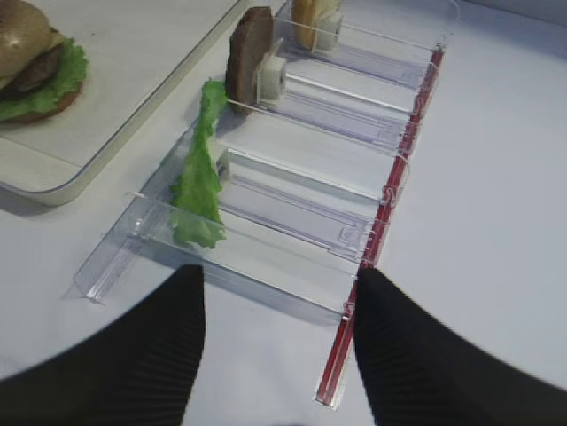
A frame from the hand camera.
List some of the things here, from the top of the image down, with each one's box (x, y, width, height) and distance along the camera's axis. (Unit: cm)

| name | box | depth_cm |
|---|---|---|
| white tray | [0, 0, 248, 205] | 44.9 |
| toy hamburger | [0, 0, 88, 123] | 36.9 |
| brown burger patty | [225, 6, 49, 108] | 34.0 |
| green lettuce leaf | [0, 39, 89, 82] | 39.5 |
| brown burger patty | [0, 44, 64, 56] | 36.8 |
| green lettuce leaf | [170, 80, 57, 168] | 27.9 |
| brown burger patty | [1, 86, 81, 38] | 39.1 |

